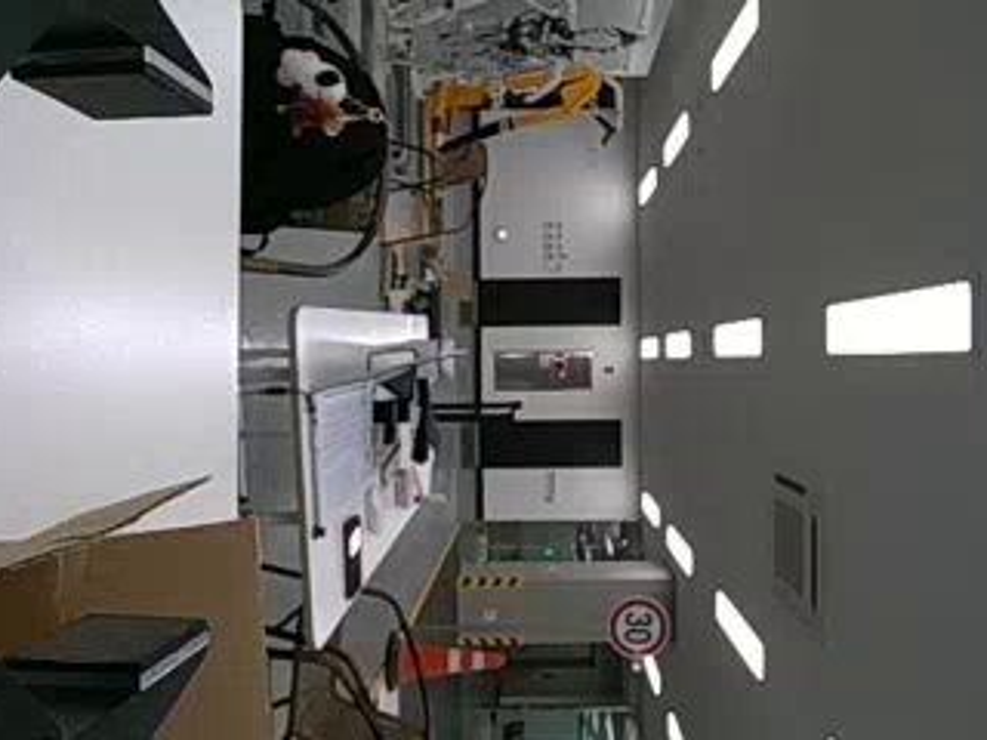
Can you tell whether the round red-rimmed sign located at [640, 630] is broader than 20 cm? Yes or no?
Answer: yes
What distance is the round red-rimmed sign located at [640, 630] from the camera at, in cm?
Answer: 485.1 cm
